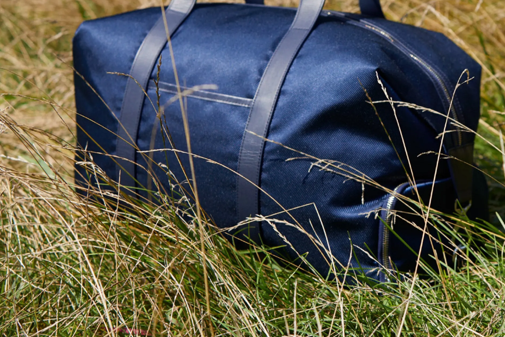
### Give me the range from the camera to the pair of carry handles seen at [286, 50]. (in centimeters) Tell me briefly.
Approximately 118.7 cm.

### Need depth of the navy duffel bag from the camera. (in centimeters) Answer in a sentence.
It's roughly 116.0 cm from the lens.

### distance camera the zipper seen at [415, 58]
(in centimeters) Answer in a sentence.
That's 121.1 cm.

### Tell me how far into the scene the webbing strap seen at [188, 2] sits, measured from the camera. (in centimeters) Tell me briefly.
Looks like 130.1 cm.

